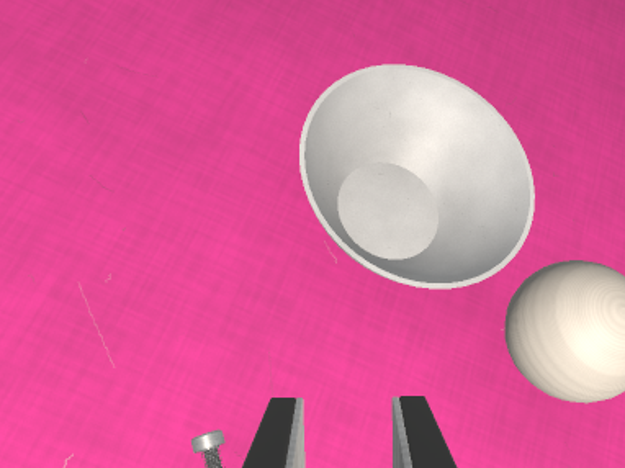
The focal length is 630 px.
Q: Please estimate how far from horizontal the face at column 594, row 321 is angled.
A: 24 degrees
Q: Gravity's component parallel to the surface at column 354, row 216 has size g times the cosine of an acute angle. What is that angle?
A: 90 degrees
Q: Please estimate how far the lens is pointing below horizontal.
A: 64 degrees
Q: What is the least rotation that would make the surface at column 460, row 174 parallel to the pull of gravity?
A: 34 degrees
